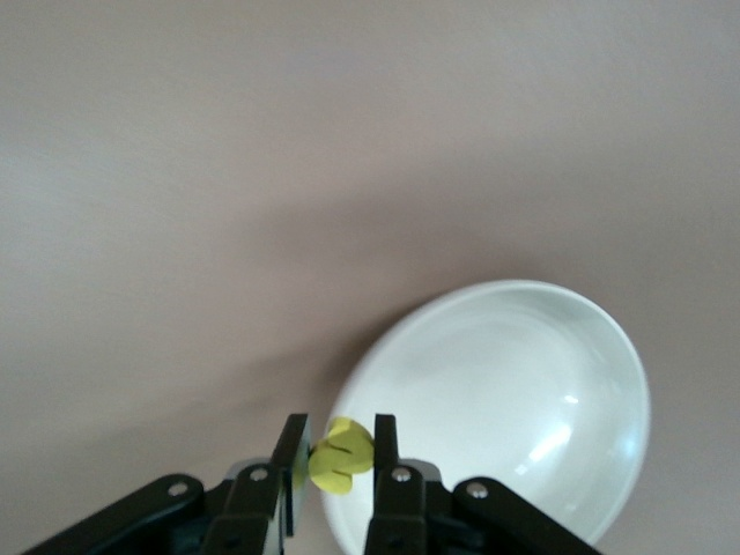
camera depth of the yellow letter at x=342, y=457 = 6.2 inches.
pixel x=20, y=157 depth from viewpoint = 7.8 inches.
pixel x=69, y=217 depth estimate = 8.1 inches.
